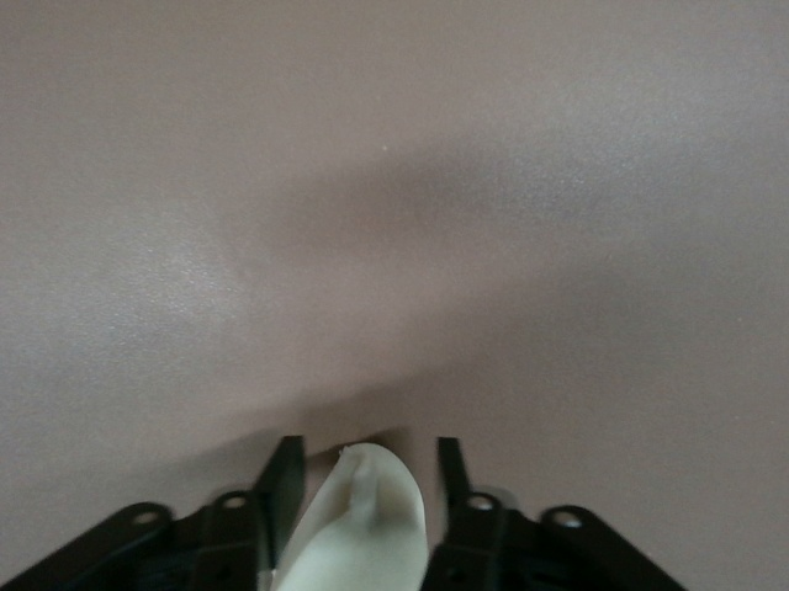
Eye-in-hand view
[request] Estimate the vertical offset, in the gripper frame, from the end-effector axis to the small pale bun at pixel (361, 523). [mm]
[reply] Down 5 millimetres
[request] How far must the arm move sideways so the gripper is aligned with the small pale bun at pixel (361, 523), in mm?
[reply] Left 1 millimetre
